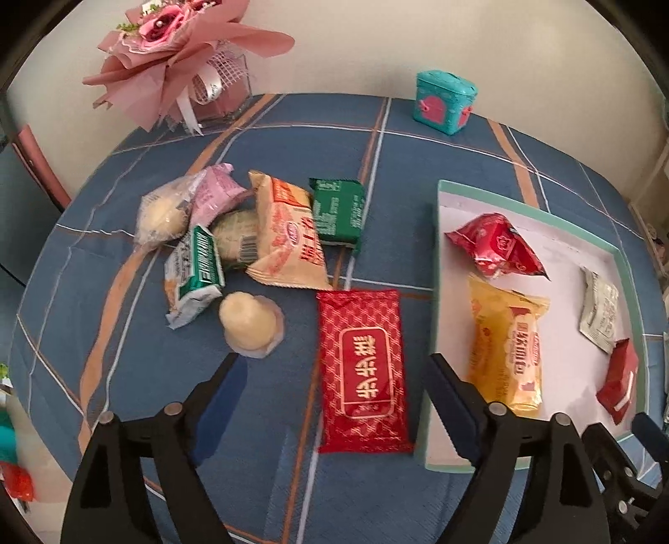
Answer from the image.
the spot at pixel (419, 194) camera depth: 24.0 cm
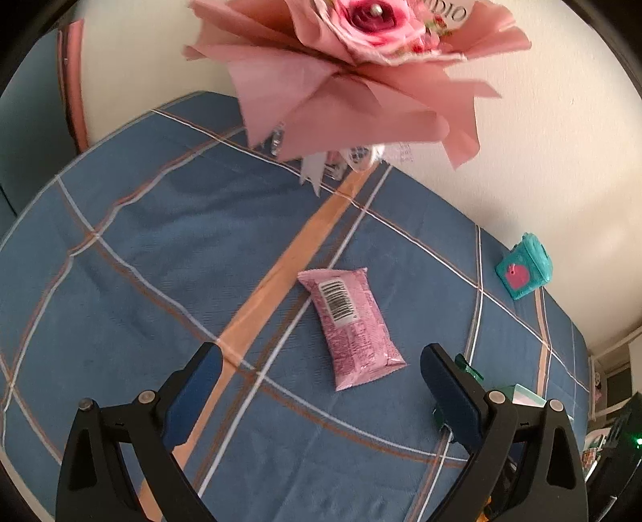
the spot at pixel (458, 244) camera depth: 33.3 cm
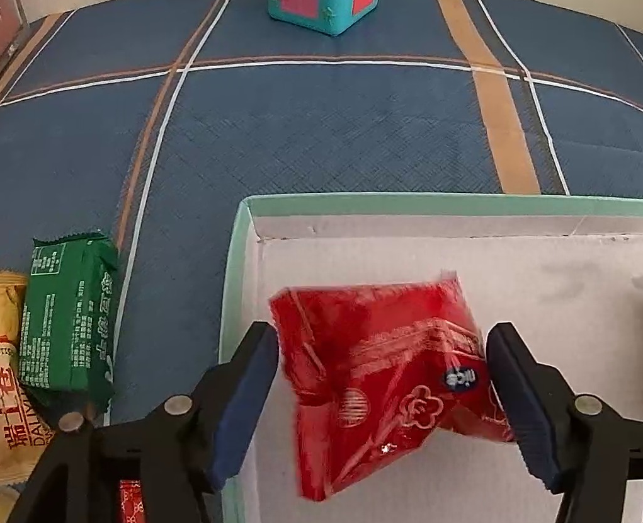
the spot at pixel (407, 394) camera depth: 9.3 cm
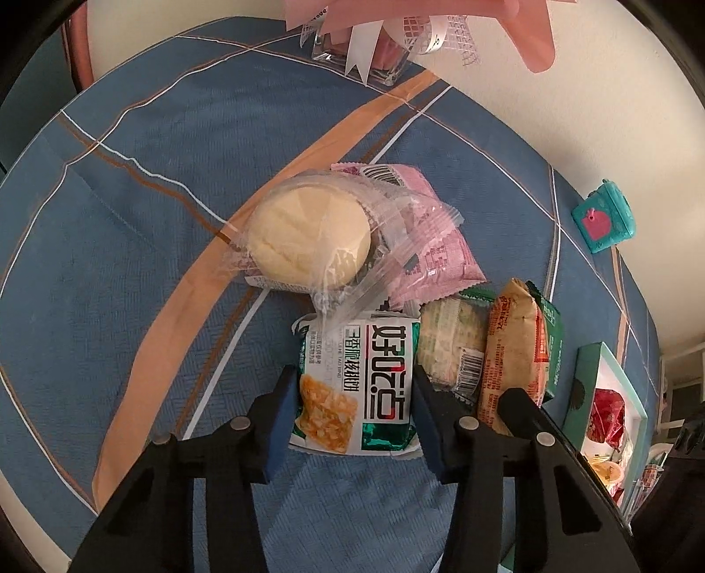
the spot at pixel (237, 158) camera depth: 15.6 cm
